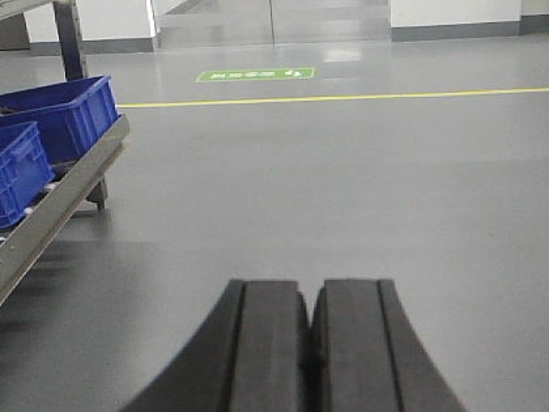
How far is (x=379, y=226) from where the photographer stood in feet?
6.772

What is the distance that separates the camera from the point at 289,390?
94 mm

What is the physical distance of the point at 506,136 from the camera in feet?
8.857

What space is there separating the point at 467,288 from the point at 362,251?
13.09 inches

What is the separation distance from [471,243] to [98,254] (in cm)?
113.7

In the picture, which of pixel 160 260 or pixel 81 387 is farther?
pixel 160 260

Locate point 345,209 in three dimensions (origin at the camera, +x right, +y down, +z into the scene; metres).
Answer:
(0.241, 0.013, 2.188)

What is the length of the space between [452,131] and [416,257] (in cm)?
108.9

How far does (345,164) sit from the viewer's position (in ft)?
8.365

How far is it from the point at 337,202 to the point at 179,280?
2.124ft

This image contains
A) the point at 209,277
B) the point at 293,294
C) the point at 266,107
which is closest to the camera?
the point at 293,294

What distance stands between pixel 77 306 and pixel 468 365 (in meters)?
1.021

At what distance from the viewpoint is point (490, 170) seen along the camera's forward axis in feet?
7.819

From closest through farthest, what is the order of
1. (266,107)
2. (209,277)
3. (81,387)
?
(81,387), (209,277), (266,107)

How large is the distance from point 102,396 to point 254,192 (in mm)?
1034

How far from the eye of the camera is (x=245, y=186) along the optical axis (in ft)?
7.951

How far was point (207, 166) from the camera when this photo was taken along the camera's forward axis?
263.5 cm

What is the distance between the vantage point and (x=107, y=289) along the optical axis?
1874 millimetres

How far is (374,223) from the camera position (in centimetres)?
208.4

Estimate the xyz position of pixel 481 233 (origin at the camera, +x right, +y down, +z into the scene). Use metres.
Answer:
(0.634, 0.083, 1.982)

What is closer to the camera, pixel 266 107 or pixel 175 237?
pixel 175 237

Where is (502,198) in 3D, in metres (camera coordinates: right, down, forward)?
(0.774, -0.027, 2.184)

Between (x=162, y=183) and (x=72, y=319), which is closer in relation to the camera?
(x=72, y=319)
